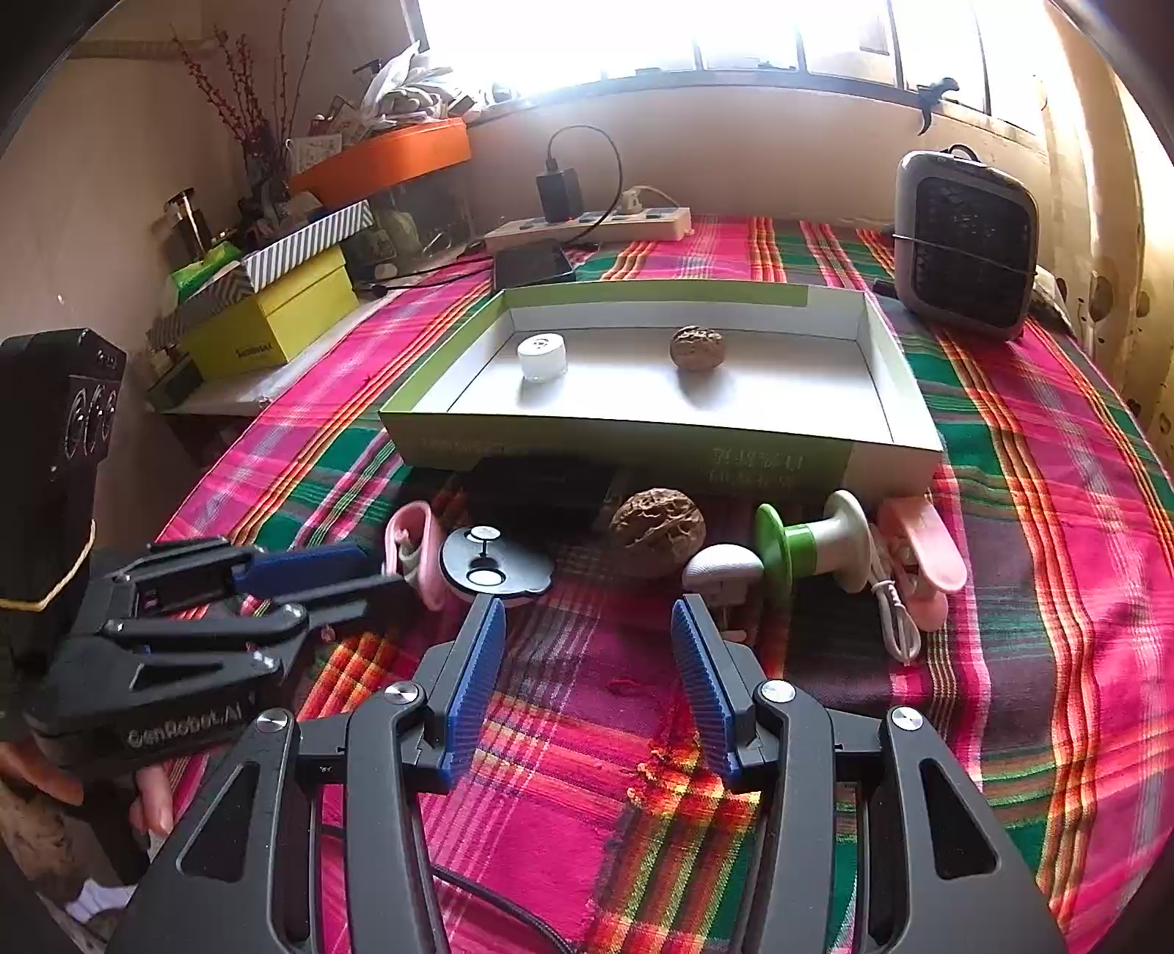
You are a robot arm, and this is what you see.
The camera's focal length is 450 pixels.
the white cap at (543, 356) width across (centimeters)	3
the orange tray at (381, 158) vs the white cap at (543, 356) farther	orange tray
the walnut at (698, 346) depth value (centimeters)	22
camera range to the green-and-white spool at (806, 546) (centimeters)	12
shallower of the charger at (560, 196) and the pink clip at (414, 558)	pink clip
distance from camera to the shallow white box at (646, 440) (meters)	0.16
